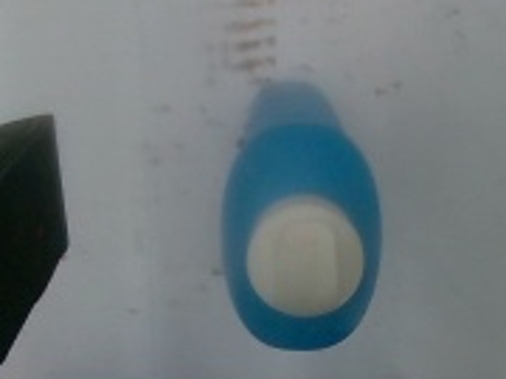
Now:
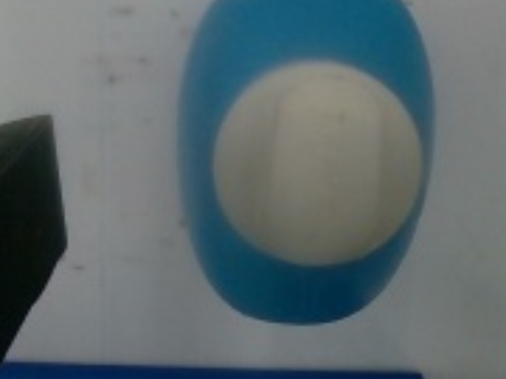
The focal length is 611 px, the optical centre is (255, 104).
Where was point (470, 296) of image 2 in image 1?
[448, 321]
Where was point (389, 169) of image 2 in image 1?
[345, 262]
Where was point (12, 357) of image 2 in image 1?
out of view
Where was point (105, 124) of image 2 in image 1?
[151, 197]
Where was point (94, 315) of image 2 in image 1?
[146, 349]
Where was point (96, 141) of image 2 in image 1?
[145, 210]
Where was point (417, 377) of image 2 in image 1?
out of view
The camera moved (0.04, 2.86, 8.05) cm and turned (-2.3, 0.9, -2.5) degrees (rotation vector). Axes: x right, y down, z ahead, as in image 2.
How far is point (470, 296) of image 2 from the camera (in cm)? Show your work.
In image 1: (448, 321)
Lens distortion: small
With the camera's turn undone = (448, 321) rotated by (2.3, -0.9, 2.5) degrees = (426, 301)
Shift in x = 426 - 470 = -44 px
Pixels from centre = 426 - 255 = 171 px
Depth = (focal length * move right - pixels from centre * move ahead) / shift = (611 * 0.04 - 171 * 8.05) / (-44) = (24.44 - 1376.55) / (-44) = -1352.11 / (-44) = 30.7 cm
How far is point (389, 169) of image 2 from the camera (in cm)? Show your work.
In image 1: (345, 262)
Lens distortion: small
With the camera's turn undone = (345, 262) rotated by (2.3, -0.9, 2.5) degrees = (328, 239)
Shift in y = 239 - 169 = 70 px
Pixels from centre = 239 - 104 = 135 px
Depth = (focal length * move down - pixels from centre * move ahead) / shift = (611 * 2.86 - 135 * 8.05) / 70 = (1747.46 - 1086.75) / 70 = 660.71 / 70 = 9.4 cm
